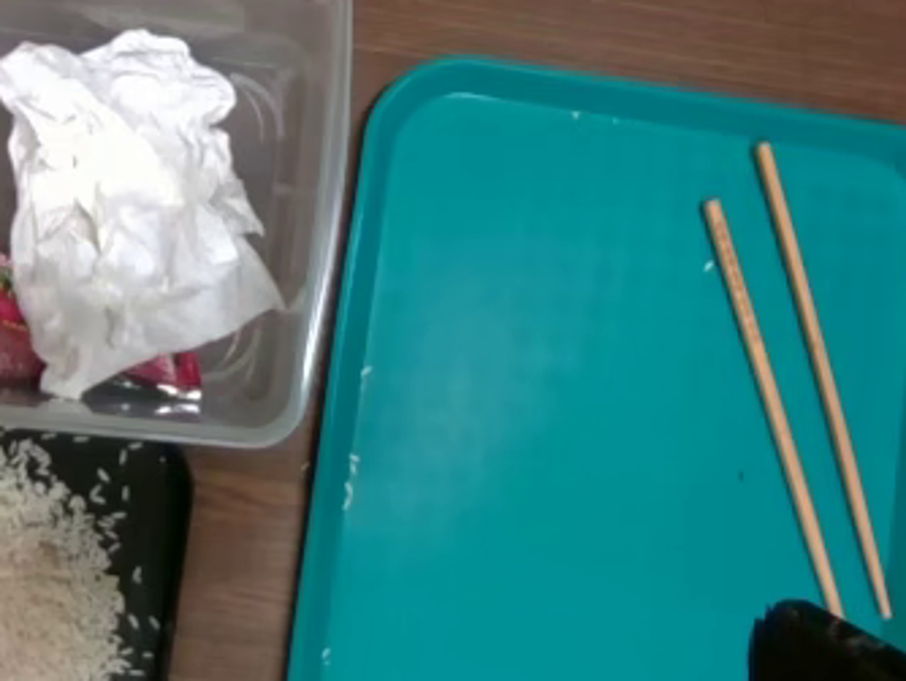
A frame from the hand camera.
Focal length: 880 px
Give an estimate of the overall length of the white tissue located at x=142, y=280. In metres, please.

0.138

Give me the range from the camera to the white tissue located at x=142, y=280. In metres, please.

0.375

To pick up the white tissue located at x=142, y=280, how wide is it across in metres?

0.098

